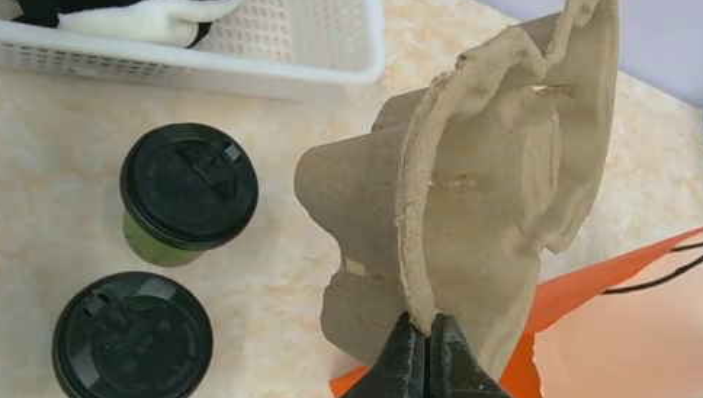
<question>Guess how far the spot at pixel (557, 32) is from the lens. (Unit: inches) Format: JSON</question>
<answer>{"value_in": 7.8}</answer>
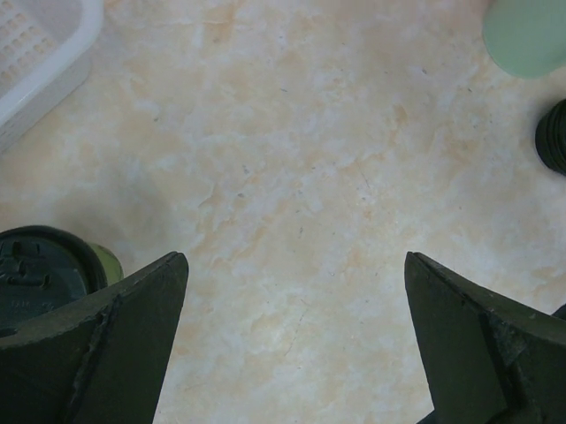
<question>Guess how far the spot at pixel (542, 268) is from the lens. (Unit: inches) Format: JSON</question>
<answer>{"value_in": 16.3}</answer>
